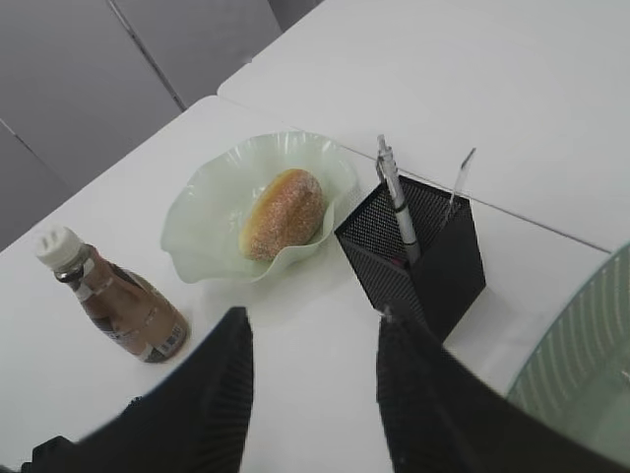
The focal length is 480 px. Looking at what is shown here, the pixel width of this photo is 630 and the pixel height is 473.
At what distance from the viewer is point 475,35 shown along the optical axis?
0.668 metres

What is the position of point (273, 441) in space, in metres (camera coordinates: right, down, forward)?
(-0.035, 0.177, 0.384)

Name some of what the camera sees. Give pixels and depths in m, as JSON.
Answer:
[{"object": "pale green plate", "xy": [198, 227], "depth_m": 0.556}]

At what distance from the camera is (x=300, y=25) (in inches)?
35.70

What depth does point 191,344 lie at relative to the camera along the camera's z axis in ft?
1.579

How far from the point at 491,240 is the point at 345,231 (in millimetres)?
152

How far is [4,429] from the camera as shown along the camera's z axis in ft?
1.627

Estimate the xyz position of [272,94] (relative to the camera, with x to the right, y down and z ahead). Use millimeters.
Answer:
(-71, -196, 769)

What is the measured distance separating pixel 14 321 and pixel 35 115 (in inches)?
30.18

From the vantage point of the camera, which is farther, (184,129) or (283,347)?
(184,129)

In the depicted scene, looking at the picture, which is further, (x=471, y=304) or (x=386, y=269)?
(x=471, y=304)

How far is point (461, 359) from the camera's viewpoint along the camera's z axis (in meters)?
0.376

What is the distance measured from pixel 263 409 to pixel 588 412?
0.791 ft

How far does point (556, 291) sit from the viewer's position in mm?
384

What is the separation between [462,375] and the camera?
85mm

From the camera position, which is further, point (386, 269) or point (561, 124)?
point (561, 124)

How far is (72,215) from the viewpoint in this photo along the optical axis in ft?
2.421

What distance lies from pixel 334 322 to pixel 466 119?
0.287m
